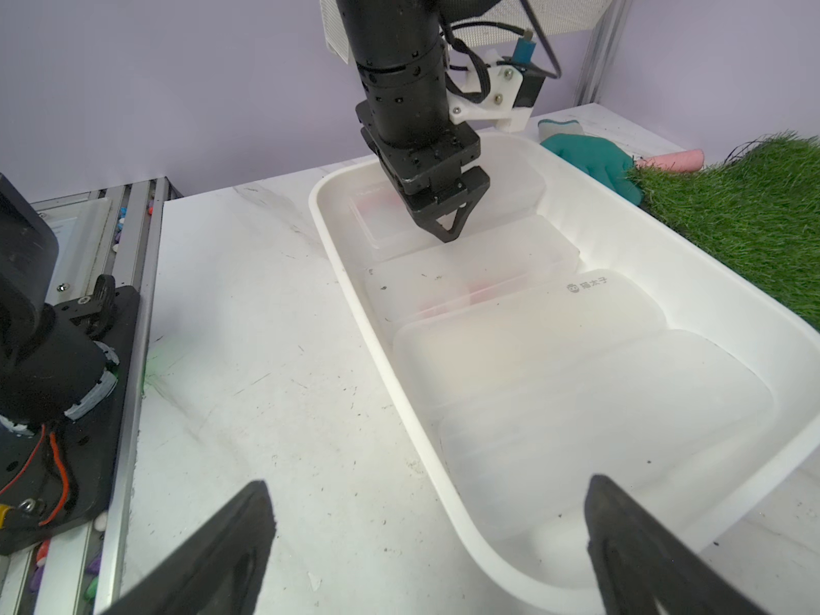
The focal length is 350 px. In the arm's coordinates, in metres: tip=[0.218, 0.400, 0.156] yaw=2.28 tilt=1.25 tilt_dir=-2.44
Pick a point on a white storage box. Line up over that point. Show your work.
White storage box: at (709, 287)
Spot straight below the gripper: (420, 582)
Offset right in the picture ≈ 0.210 m
Offset up in the picture ≈ 0.154 m
Picture right, in the arm's axes = (cos(yaw), sin(yaw)) = (cos(2.28), sin(2.28)) = (-0.651, 0.759)
Picture up, in the arm's axes = (-sin(yaw), cos(yaw)) = (-0.759, -0.651)
Move = offset right · picture right + offset up · picture up = 0.210 · (-0.651, 0.759) + 0.154 · (-0.759, -0.651) = (-0.254, 0.059) m
Goal = tip + move = (0.218, 0.400) + (-0.254, 0.059) = (-0.036, 0.459) m
Length of the move = √((-0.254)² + 0.059²) = 0.261 m
Already lined up (within 0.02 m)? 0.261 ≥ 0.02, so no
